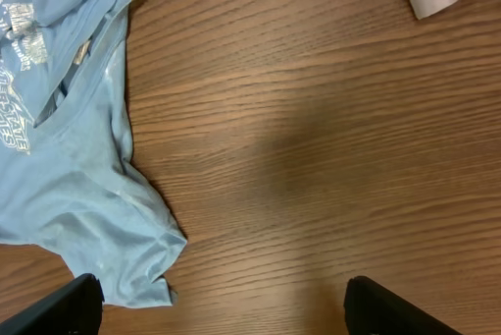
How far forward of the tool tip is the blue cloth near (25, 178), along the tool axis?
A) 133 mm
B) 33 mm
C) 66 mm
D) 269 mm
D
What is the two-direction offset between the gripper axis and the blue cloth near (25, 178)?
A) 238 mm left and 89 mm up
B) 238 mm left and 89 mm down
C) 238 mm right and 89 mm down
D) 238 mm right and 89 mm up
B
